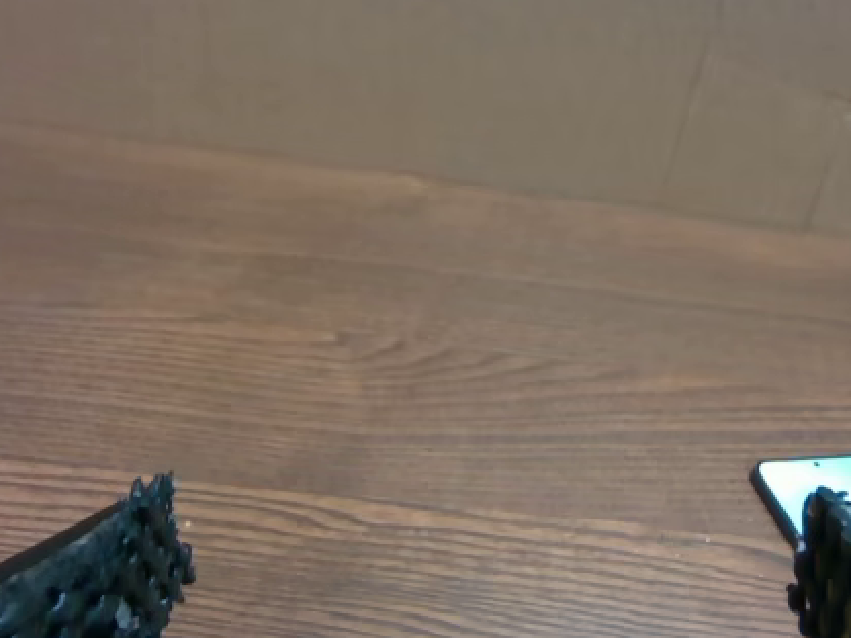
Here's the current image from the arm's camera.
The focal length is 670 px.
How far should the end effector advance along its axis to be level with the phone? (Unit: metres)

0.197 m

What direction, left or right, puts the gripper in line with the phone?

right

